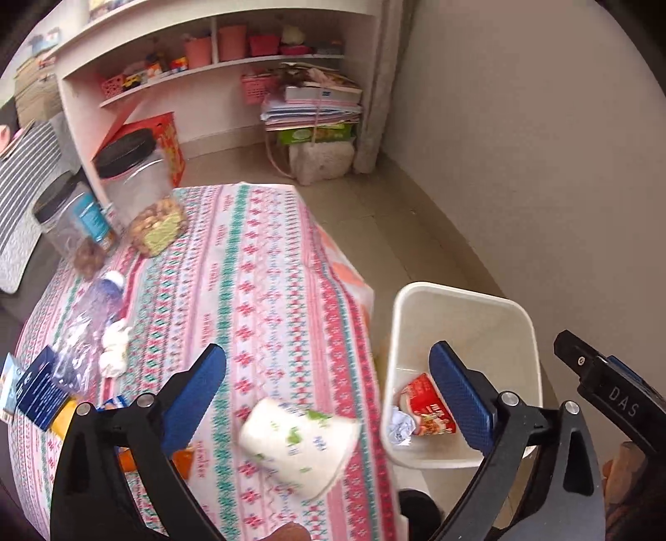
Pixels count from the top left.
**Does pixel (495, 178) or pixel (463, 249) sit farther from the camera? Answer in JSON.**
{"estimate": "pixel (463, 249)"}

**Let me know the depth of pixel (307, 298). Measure in metres. Answer in JSON.**
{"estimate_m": 0.295}

**Camera distance of pixel (269, 475), in metres? Answer in JSON.**
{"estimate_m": 0.177}

**is pixel (243, 363) closer than 0.43 meters to the camera
Answer in JSON.**
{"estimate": true}

